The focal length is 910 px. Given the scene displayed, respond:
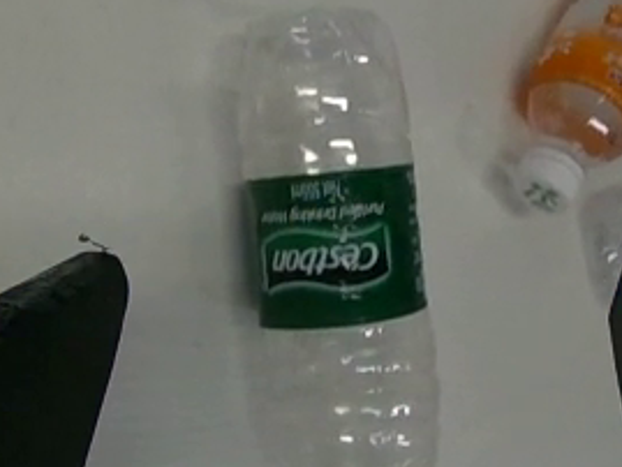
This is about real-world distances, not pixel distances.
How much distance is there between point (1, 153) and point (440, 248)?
19.5 cm

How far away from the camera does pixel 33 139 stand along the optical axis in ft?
1.03

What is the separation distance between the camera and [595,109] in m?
0.40

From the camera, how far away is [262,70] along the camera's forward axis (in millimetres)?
342

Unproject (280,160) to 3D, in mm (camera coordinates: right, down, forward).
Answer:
(-10, -26, 321)

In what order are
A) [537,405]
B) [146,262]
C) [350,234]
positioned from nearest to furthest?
1. [350,234]
2. [146,262]
3. [537,405]

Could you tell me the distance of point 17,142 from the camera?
1.022ft

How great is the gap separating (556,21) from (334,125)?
0.20m

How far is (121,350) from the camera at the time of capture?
331 mm

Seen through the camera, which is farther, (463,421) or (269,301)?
(463,421)

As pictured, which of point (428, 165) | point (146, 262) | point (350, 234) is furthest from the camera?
point (428, 165)

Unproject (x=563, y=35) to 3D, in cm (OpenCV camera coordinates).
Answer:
(12.0, -9.4, 41.9)

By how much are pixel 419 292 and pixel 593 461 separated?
19.9cm

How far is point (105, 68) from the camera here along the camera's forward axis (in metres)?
0.33

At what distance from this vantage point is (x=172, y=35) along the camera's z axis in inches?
13.47

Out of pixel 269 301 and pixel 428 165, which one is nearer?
pixel 269 301

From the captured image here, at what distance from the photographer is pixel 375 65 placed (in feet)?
1.11

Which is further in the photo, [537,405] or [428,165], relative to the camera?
[537,405]

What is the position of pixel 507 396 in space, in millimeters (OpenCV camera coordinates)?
(95, 78, 437)

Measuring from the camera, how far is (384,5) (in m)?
0.40

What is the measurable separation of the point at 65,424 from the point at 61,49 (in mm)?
213

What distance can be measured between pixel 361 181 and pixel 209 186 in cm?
6.6

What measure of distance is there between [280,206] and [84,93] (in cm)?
8.0
